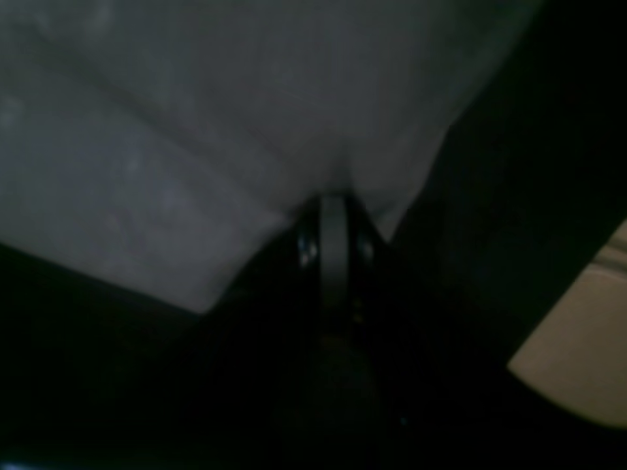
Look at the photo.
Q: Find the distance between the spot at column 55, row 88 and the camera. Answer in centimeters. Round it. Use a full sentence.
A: The distance from the camera to the spot at column 55, row 88 is 11 cm.
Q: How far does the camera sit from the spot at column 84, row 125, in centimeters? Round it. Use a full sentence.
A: From the lens, the spot at column 84, row 125 is about 11 cm away.
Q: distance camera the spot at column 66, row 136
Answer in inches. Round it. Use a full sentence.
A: The spot at column 66, row 136 appears at a camera distance of 4 in.
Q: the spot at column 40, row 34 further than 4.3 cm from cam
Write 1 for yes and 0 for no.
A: 1
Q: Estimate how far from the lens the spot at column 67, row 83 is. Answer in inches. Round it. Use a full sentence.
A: In this image, the depth of the spot at column 67, row 83 is roughly 4 in.
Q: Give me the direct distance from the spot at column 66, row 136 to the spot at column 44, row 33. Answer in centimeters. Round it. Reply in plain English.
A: Straight-line distance, the spot at column 66, row 136 to the spot at column 44, row 33: 3 cm.
